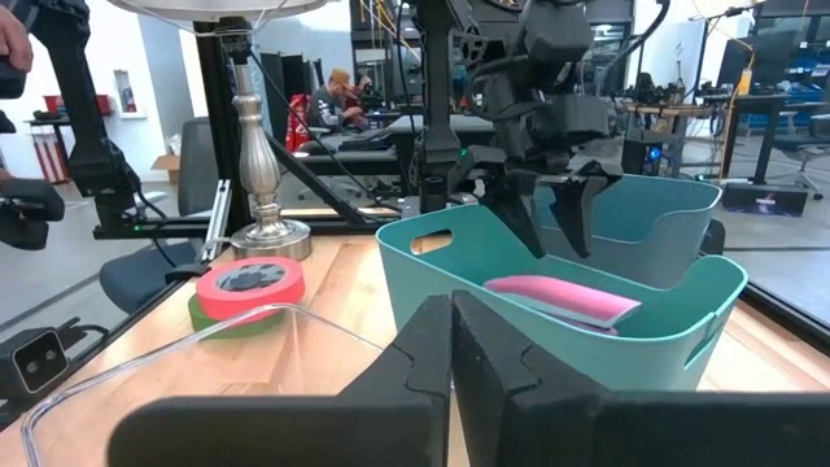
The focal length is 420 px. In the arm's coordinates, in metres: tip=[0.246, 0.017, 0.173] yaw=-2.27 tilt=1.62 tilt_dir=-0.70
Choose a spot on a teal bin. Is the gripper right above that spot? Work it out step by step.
Teal bin: at (652, 358)
Where the gripper would land: below the picture
Offset right in the picture ~ 0.117 m
Offset up in the picture ~ 0.093 m
Picture right, in the arm's axes = (cos(yaw), sin(yaw)) = (cos(-2.27), sin(-2.27)) = (-0.644, -0.765)
Picture up, in the arm's axes = (-sin(yaw), cos(yaw)) = (0.765, -0.644)
Move = offset right * picture right + offset up * picture up = 0.117 * (-0.644, -0.765) + 0.093 * (0.765, -0.644) = (-0.004, -0.149) m
New position = tip + move = (0.246, 0.017) + (-0.004, -0.149) = (0.242, -0.132) m
Length of the move = sqrt((-0.004)**2 + (-0.149)**2) = 0.149 m
Lined up (within 0.02 m)? 0.149 >= 0.02, so no
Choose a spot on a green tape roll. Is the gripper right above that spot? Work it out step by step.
Green tape roll: at (249, 330)
Where the gripper would land: below the picture
Offset right in the picture ~ -0.191 m
Offset up in the picture ~ 0.306 m
Picture right, in the arm's axes = (cos(yaw), sin(yaw)) = (cos(-2.27), sin(-2.27)) = (-0.644, -0.765)
Picture up, in the arm's axes = (-sin(yaw), cos(yaw)) = (0.765, -0.644)
Move = offset right * picture right + offset up * picture up = -0.191 * (-0.644, -0.765) + 0.306 * (0.765, -0.644) = (0.357, -0.051) m
New position = tip + move = (0.246, 0.017) + (0.357, -0.051) = (0.603, -0.034) m
Length of the move = sqrt(0.357**2 + (-0.051)**2) = 0.361 m
Lined up (within 0.02 m)? 0.361 >= 0.02, so no
